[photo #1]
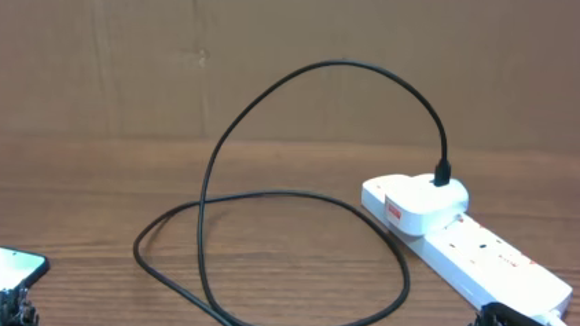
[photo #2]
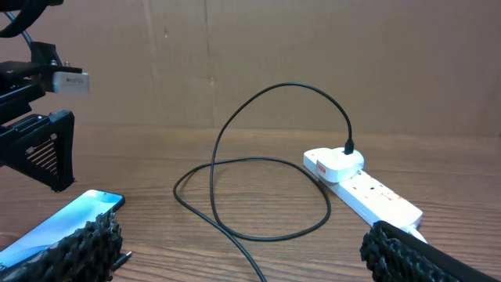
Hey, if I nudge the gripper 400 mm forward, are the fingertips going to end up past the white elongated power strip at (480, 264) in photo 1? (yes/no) yes
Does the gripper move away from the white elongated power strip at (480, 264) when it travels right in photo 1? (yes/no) no
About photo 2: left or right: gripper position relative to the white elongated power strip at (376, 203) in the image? left
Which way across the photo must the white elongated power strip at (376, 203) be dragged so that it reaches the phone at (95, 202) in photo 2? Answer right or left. left
